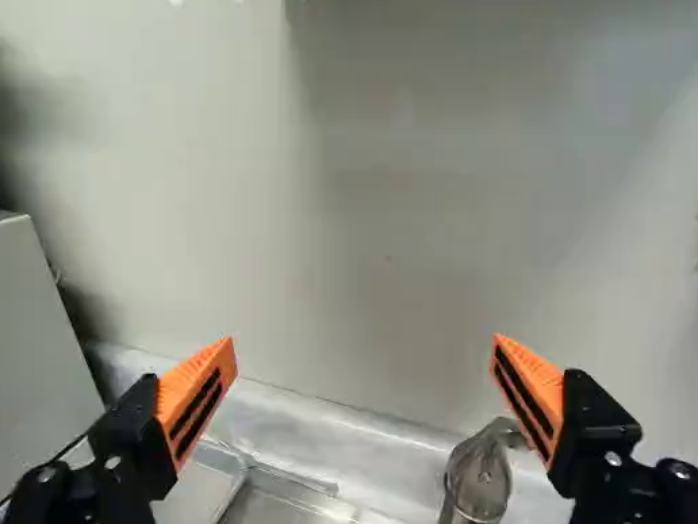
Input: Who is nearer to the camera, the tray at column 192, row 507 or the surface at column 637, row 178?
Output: the surface at column 637, row 178
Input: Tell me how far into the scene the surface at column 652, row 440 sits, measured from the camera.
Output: 292 millimeters
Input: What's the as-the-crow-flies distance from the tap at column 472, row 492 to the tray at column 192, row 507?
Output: 332 millimeters
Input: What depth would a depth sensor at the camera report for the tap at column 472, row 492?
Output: 227 millimeters
